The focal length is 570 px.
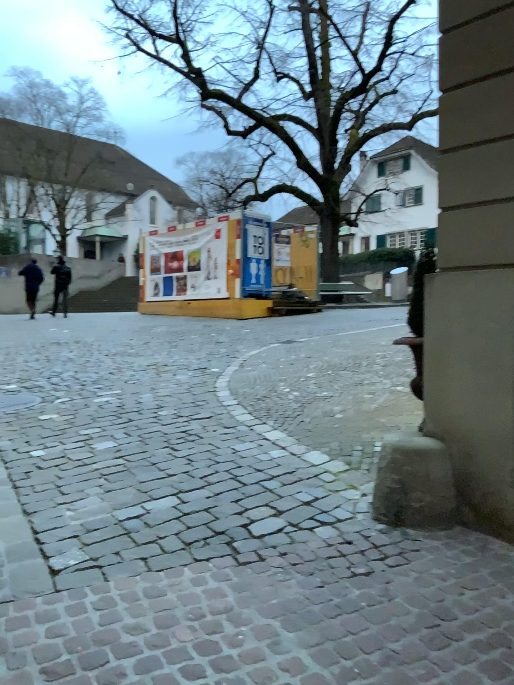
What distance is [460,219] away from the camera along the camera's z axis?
3041mm

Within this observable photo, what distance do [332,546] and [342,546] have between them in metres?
0.05

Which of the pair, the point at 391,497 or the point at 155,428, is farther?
the point at 155,428

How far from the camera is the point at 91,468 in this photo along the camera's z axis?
376 cm

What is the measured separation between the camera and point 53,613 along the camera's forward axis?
218 centimetres

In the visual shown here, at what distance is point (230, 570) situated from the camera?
256 cm

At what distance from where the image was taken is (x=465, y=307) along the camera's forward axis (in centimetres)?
302

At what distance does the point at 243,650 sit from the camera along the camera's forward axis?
6.63 ft

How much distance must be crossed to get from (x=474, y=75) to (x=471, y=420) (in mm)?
1797

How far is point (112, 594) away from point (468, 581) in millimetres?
1531

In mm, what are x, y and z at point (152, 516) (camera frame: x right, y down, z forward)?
(-558, 980, 3068)

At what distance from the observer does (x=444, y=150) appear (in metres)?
3.08

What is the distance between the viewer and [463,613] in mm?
2264

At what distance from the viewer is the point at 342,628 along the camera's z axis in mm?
2158

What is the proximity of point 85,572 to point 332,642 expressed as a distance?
3.63ft

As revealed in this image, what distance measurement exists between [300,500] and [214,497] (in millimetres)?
509

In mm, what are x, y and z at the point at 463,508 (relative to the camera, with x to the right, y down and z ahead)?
(1123, 940, 3080)

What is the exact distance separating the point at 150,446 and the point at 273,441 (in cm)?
96

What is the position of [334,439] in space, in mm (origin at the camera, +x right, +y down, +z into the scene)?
(619, 817, 4469)
